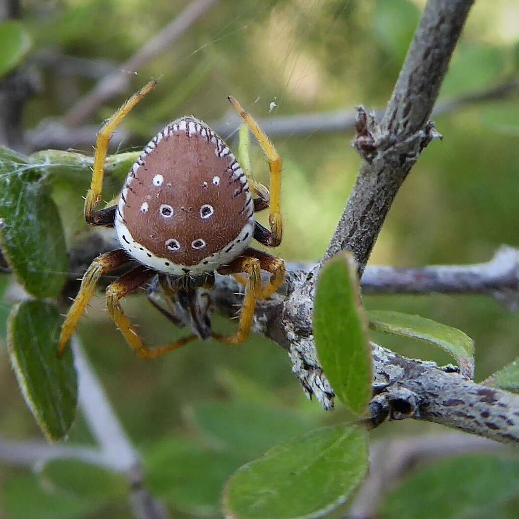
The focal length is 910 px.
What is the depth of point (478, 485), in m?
0.082
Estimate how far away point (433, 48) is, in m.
0.045
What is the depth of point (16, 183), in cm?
5.8
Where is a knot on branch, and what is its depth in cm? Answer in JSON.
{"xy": [389, 143], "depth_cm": 4.9}
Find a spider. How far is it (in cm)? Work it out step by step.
Position in the image: (182, 228)
Edges: (145, 356), (227, 98)
Size in the image = √((227 - 145)² + (356 - 98)²) = 271 px
Physical size ≈ 1.8 cm
Depth = focal length · physical size / size in the image = 910 · 1.8 / 271 = 6.0 cm
